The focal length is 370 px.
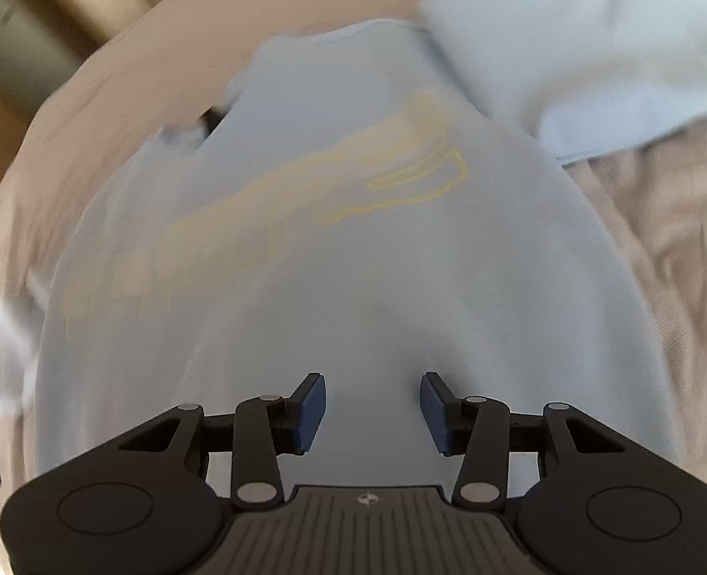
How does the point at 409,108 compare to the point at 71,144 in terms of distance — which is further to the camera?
the point at 71,144

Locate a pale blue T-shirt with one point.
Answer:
(352, 268)

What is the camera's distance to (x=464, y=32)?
23.3cm

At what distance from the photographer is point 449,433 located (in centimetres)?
9.3

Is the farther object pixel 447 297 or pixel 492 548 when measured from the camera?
pixel 447 297

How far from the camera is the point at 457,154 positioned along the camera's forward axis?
0.662ft

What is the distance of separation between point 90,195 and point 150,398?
0.30 metres

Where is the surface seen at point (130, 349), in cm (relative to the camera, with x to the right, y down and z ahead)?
(-15.2, 4.1, 22.3)

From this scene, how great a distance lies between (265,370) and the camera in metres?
0.17

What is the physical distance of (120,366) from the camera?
0.721 feet

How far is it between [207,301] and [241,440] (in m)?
0.16

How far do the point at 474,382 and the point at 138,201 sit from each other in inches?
12.16

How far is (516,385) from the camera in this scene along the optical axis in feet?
0.47

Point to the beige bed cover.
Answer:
[699,218]

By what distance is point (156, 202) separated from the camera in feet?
0.93

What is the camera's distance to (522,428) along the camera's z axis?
0.08m

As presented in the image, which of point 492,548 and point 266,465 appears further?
point 266,465

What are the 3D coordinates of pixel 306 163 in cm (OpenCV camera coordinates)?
(-3.1, -8.3, 24.1)

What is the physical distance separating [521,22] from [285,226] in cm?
23.6
